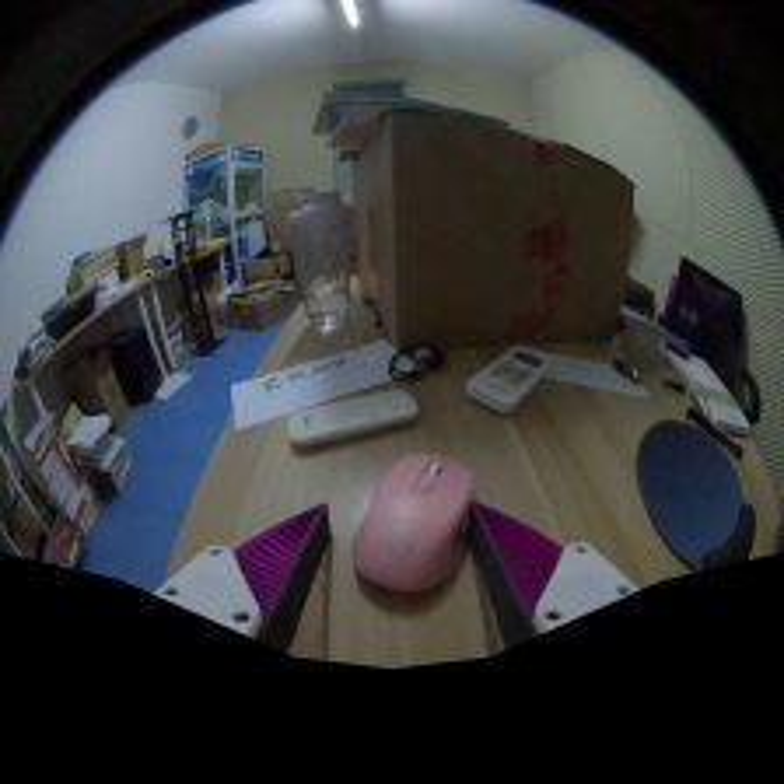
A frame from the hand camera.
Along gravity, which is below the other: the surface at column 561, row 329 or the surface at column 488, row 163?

The surface at column 561, row 329.

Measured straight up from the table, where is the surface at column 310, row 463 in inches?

0 inches.

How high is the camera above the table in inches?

7 inches.

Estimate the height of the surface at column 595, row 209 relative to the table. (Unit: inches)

9 inches.

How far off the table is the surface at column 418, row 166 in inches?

9 inches.

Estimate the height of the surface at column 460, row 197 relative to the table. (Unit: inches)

8 inches.

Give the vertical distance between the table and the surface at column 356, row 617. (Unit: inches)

0 inches.

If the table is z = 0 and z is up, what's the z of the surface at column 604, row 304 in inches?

3 inches.

